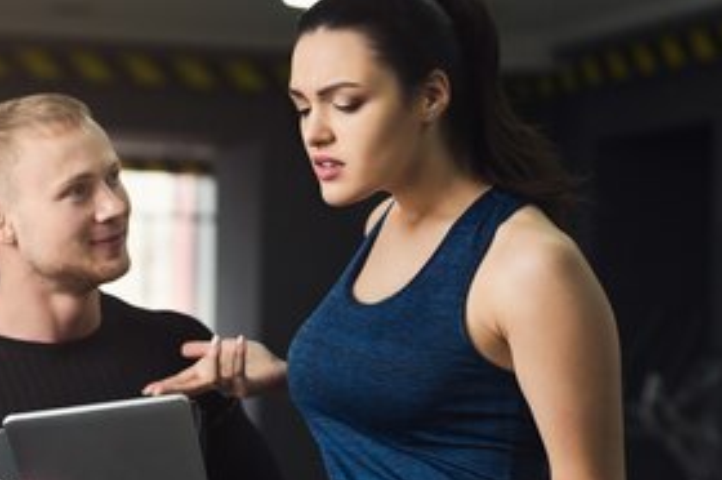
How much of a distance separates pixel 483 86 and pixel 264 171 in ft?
27.8

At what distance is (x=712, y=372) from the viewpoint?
754cm

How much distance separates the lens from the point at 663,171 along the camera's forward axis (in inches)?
402

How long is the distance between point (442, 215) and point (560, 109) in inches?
345

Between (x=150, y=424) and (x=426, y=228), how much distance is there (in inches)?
12.3

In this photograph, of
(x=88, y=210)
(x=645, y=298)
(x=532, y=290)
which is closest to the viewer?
(x=532, y=290)

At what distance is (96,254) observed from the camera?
6.74 feet

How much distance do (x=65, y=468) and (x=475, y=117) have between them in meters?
0.50

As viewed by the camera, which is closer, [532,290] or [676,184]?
[532,290]

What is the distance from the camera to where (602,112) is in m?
10.3

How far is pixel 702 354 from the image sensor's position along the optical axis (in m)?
8.97

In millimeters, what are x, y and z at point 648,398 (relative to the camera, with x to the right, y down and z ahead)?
(1013, 560, 7209)

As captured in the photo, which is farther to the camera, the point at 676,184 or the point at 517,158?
the point at 676,184

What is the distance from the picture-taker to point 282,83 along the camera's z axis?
10.4 meters

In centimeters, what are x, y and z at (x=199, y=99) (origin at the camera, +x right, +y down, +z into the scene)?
(-83, -73, 1041)

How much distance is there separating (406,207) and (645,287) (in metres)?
8.25

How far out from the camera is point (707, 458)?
7123mm

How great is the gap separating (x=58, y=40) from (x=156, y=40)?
0.49 m

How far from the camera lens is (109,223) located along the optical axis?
6.80ft

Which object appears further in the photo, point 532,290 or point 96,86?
point 96,86

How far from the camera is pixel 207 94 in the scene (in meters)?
10.4

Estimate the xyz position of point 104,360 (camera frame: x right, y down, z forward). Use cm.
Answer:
(-27, 12, 208)

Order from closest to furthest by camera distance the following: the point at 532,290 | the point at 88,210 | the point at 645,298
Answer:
1. the point at 532,290
2. the point at 88,210
3. the point at 645,298
